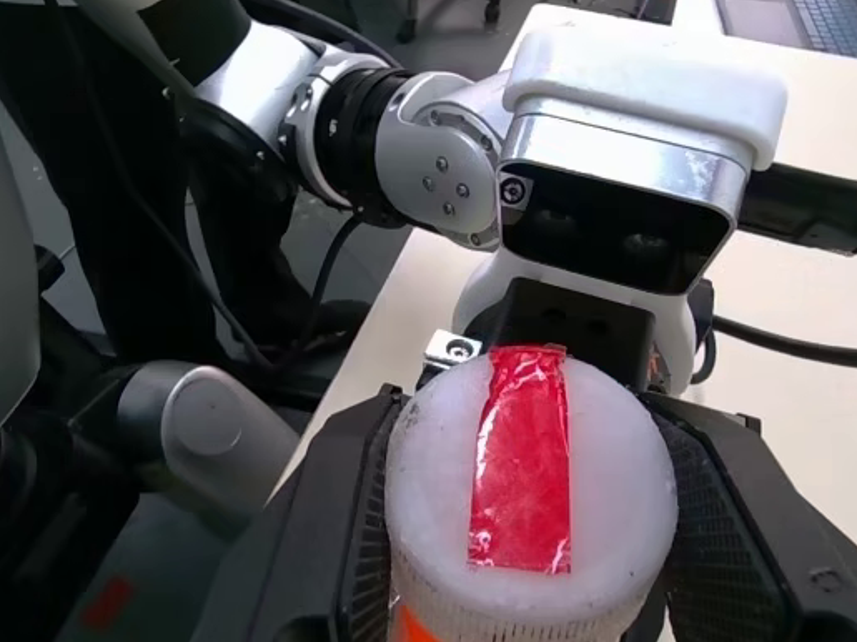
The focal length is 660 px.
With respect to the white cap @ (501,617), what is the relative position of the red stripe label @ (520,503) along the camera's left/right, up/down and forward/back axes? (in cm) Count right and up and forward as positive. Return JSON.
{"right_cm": 0.3, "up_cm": 1.1, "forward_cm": 0.6}

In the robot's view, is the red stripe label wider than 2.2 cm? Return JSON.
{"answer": false}

